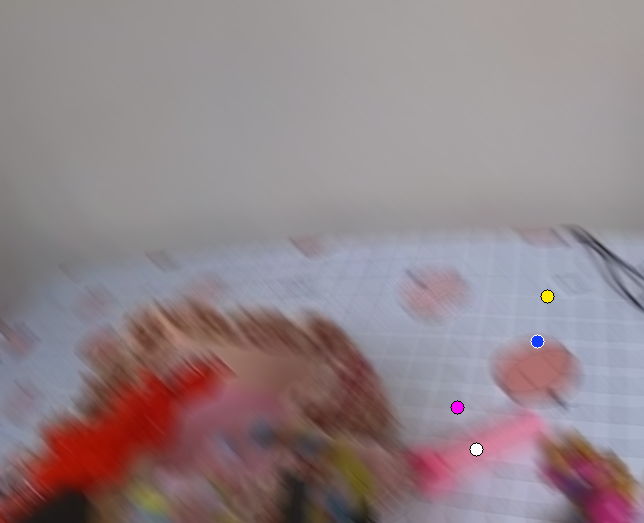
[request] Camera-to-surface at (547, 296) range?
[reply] ~0.434 m.
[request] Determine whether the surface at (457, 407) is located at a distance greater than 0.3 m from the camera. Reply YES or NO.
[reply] YES.
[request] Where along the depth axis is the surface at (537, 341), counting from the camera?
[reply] ~0.396 m.
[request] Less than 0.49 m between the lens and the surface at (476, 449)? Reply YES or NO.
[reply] YES.
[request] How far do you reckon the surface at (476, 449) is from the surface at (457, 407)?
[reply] ~0.059 m.
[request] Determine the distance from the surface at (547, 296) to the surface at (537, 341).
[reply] ~0.061 m.
